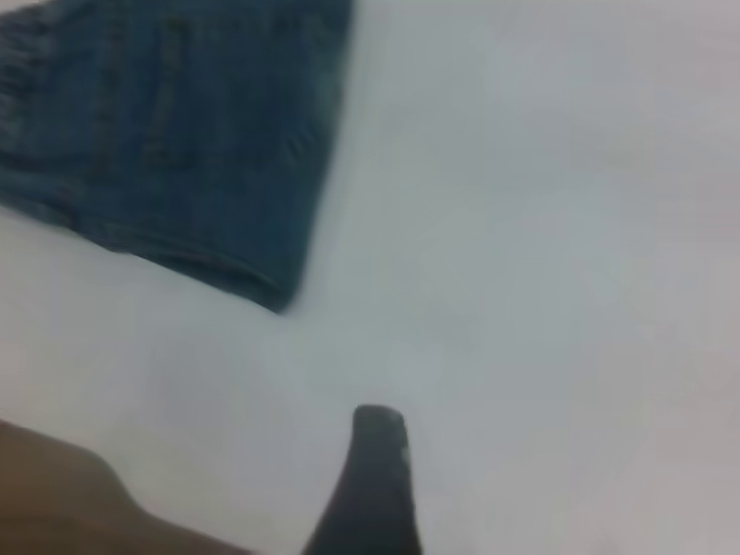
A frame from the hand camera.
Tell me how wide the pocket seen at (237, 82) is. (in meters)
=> 0.119 m, roughly.
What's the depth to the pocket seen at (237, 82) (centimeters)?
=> 59.8 cm from the camera.
